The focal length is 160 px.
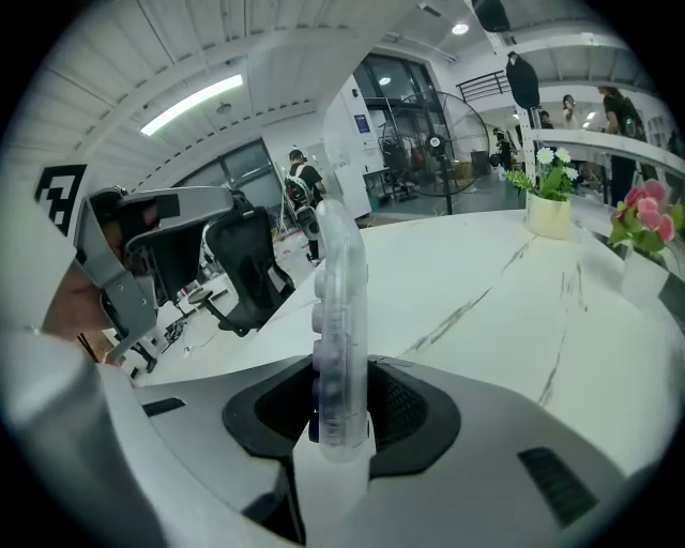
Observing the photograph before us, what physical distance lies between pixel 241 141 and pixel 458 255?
393.9cm

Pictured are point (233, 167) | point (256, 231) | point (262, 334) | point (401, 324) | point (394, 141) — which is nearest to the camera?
point (401, 324)

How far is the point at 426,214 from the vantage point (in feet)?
6.451

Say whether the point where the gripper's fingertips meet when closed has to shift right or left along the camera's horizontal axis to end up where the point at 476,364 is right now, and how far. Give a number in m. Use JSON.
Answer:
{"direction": "right", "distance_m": 0.131}

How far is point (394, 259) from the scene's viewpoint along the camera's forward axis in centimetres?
32.8

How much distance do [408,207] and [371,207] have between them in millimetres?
814

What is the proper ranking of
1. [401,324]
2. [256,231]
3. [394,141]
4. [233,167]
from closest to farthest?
[401,324] < [256,231] < [233,167] < [394,141]

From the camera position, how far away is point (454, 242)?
0.303 meters

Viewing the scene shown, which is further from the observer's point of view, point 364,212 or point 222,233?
point 364,212

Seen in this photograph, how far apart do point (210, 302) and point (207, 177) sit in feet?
10.849

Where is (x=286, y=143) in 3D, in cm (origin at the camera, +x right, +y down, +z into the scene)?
(-111.9, -255.7, 251.5)

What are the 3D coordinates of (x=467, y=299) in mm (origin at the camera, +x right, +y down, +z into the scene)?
(161, 30, 181)

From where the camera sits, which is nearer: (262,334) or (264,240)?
(262,334)

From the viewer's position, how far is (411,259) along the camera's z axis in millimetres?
307

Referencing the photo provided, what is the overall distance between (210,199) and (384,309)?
0.237m

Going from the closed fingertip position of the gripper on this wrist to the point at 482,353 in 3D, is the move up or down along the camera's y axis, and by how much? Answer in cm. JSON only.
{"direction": "down", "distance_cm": 2.3}

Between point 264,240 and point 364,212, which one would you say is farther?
point 364,212

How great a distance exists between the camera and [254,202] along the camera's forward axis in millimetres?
2933

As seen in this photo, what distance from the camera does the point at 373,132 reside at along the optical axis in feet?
9.702

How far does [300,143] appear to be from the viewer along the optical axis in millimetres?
2582

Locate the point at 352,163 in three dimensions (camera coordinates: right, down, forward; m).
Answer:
(0.175, -2.353, 2.966)

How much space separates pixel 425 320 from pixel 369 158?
403.1 cm

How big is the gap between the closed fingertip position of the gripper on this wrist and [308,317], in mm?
170

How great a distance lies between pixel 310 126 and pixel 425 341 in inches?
154.35

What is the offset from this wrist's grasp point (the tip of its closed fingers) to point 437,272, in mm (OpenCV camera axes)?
(161, -59, 140)

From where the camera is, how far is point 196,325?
2219 mm

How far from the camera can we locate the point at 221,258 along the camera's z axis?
25.95 inches
